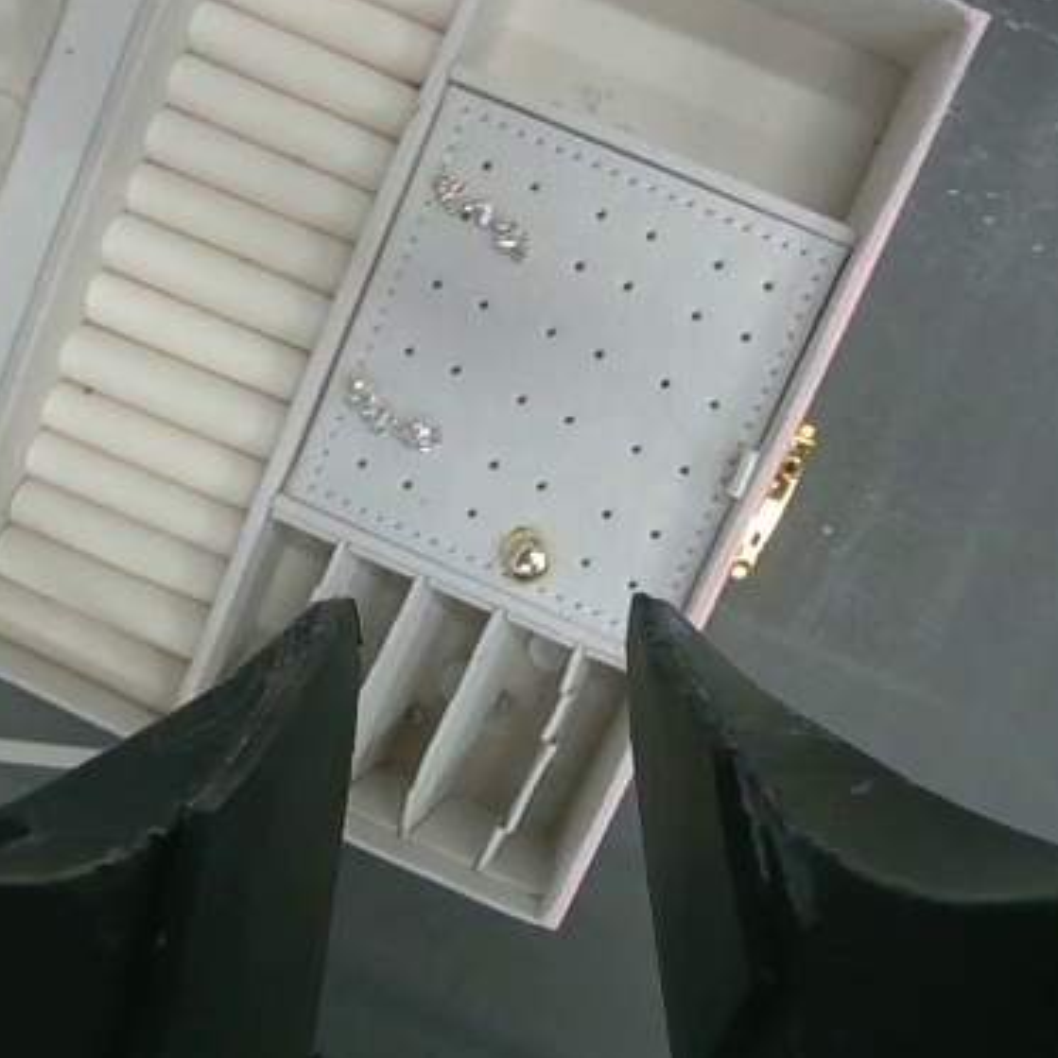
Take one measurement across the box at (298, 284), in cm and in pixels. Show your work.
Real span ≈ 18.7 cm
Edge pixels: (8, 160), (769, 486)
Span in the image = sqrt((769 - 8)^2 + (486 - 160)^2) = 828 px
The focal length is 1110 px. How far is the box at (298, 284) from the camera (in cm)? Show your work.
Distance from the camera = focal length * real span / span in the image = 1110 * 18.7 / 828 = 25.1 cm
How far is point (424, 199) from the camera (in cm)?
25.2
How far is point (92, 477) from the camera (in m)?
0.271
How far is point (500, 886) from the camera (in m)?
0.260
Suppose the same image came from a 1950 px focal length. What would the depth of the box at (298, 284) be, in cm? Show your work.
Distance from the camera = focal length * real span / span in the image = 1950 * 18.7 / 828 = 44.0 cm
